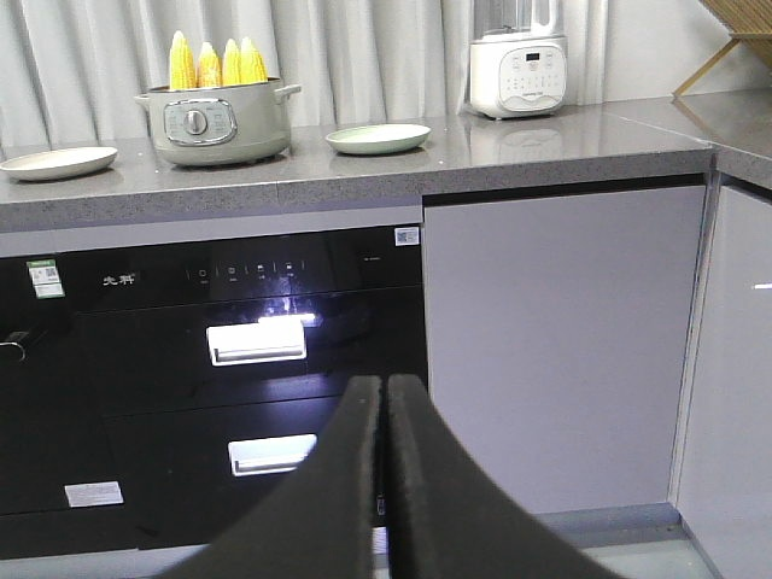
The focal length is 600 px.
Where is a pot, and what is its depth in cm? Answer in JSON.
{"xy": [237, 123], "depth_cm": 101.5}
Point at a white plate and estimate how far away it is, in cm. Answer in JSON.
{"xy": [408, 135], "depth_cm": 106.8}
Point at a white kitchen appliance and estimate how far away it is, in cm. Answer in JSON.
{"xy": [519, 57], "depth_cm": 128.6}
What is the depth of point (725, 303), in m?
0.957
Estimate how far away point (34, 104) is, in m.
1.500
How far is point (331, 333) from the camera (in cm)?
105.2
